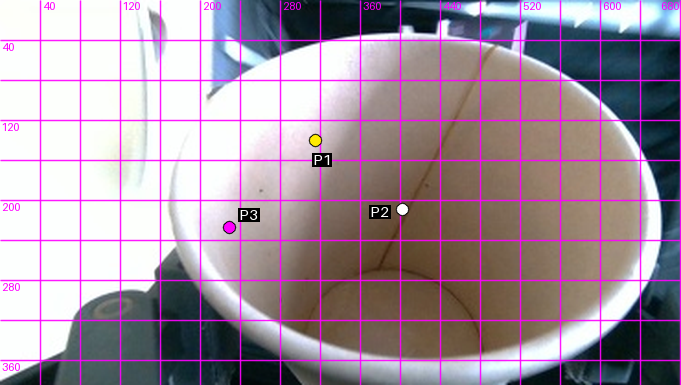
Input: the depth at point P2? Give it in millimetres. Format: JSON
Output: {"value_mm": 153}
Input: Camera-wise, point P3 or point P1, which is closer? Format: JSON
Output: {"value": "point P3"}
